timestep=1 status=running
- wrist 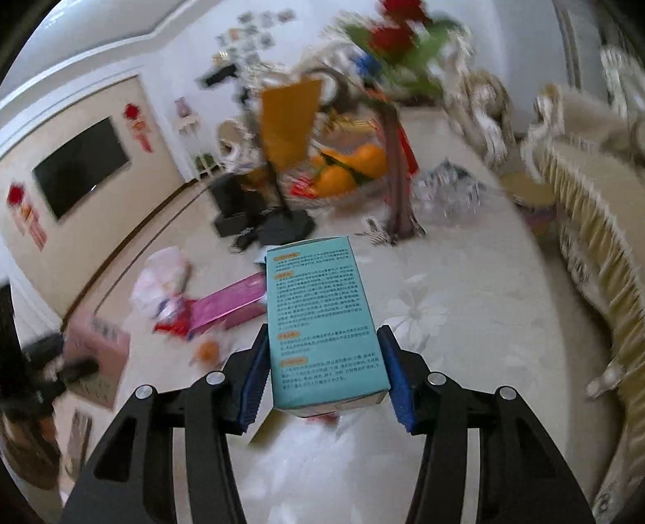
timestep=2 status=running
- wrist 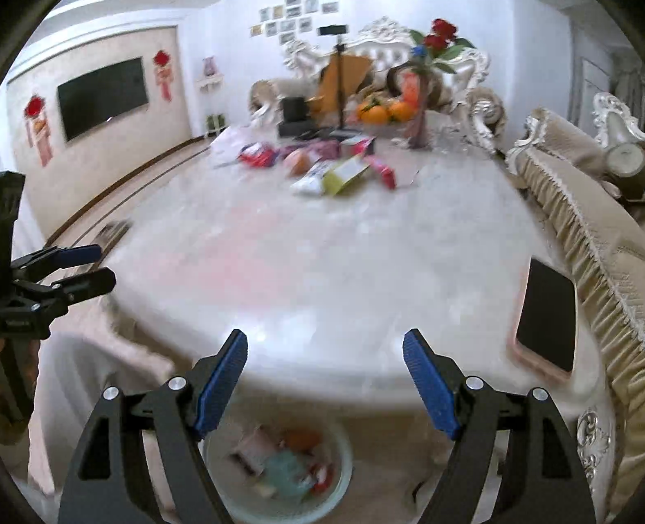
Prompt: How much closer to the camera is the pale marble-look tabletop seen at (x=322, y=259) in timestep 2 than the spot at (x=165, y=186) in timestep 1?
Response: 8.8 feet

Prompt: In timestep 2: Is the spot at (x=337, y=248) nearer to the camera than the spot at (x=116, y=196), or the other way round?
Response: the spot at (x=337, y=248)

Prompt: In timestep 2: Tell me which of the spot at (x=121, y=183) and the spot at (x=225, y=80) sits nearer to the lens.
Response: the spot at (x=121, y=183)

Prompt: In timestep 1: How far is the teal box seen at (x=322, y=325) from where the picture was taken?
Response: 0.3 feet

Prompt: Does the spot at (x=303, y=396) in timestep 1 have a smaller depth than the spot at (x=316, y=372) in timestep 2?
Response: yes

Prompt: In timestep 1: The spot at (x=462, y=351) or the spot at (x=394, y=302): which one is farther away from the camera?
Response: the spot at (x=394, y=302)

